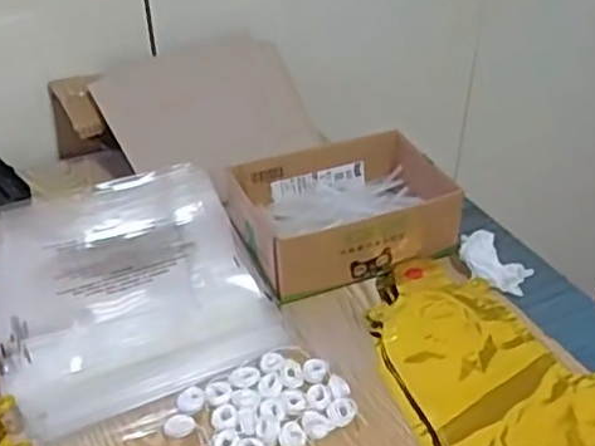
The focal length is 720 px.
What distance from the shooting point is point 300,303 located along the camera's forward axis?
24.61 inches

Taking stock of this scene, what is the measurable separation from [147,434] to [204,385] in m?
0.055

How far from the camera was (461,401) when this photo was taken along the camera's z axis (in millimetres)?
527

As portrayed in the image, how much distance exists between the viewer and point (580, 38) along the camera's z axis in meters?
1.403

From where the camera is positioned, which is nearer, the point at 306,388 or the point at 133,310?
the point at 306,388

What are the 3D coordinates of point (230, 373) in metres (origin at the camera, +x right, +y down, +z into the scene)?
(-0.051, 0.116, 0.547)

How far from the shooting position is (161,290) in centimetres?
61.8

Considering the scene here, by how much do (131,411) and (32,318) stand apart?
0.129 metres

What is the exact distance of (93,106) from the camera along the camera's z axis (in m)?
0.764

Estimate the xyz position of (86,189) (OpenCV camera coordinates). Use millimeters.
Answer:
(-215, -33, 749)

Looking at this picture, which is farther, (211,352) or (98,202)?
(98,202)

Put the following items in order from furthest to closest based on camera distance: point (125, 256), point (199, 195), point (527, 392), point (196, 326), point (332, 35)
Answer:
point (332, 35), point (199, 195), point (125, 256), point (196, 326), point (527, 392)

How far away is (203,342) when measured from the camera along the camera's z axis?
22.63 inches

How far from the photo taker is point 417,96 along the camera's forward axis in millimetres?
1174

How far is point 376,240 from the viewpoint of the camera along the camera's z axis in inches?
24.57

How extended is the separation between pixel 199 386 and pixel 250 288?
0.364 ft

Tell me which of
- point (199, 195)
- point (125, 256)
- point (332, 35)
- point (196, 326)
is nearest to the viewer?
point (196, 326)

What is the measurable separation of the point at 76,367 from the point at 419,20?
802 mm

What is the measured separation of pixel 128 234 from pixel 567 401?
412 mm

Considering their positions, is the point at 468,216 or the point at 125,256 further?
the point at 468,216

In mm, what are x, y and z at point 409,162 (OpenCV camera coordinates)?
(111, -59, 713)

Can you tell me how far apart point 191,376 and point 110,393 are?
0.201ft

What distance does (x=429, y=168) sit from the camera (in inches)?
27.27
